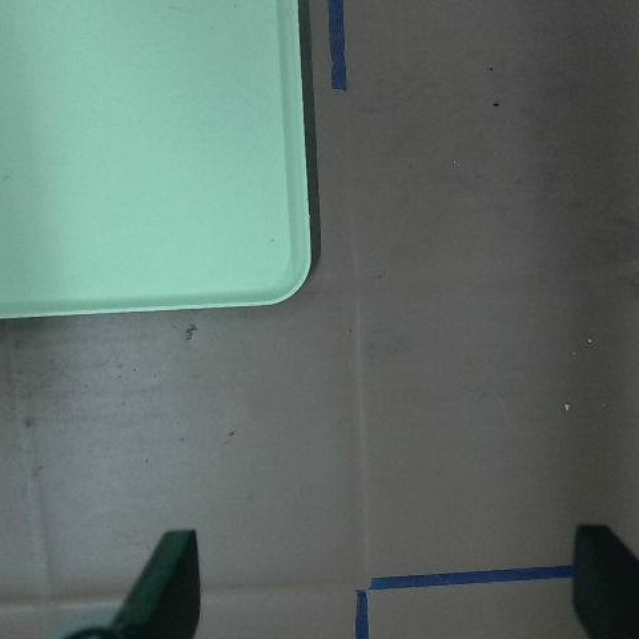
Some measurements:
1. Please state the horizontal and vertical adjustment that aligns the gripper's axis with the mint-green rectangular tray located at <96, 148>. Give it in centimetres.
17.9 cm to the left and 14.8 cm up
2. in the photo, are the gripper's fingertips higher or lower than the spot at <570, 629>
Higher
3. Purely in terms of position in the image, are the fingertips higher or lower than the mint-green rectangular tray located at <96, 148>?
Lower
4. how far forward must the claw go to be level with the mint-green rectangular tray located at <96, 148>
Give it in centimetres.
Around 27.6 cm
